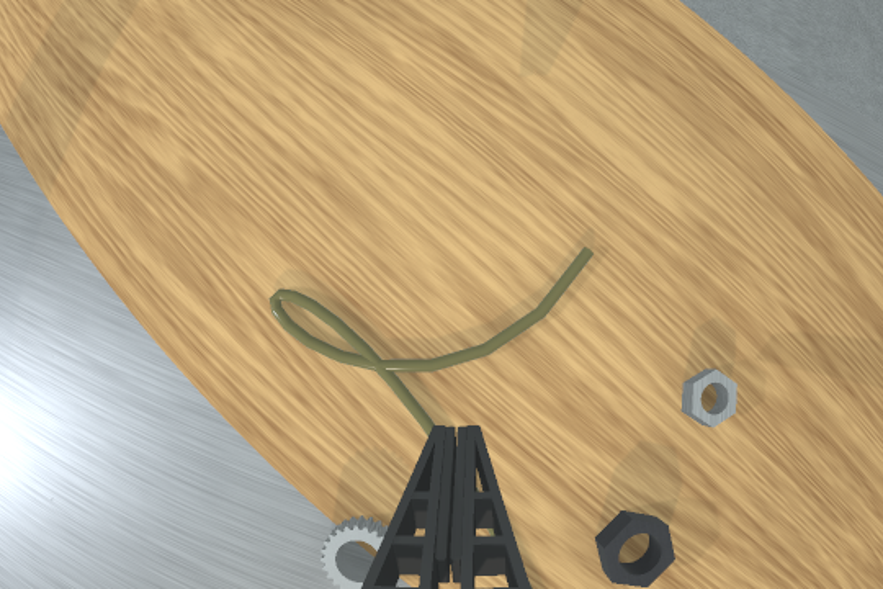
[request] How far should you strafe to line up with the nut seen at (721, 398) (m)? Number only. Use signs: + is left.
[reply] -0.099
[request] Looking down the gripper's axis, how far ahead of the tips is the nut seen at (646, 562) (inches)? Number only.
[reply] 0.8
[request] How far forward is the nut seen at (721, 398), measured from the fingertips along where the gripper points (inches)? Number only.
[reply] 2.3
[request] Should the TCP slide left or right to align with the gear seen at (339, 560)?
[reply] left
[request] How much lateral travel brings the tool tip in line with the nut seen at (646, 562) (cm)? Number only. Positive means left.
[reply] -6.9
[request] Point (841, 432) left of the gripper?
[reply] No.
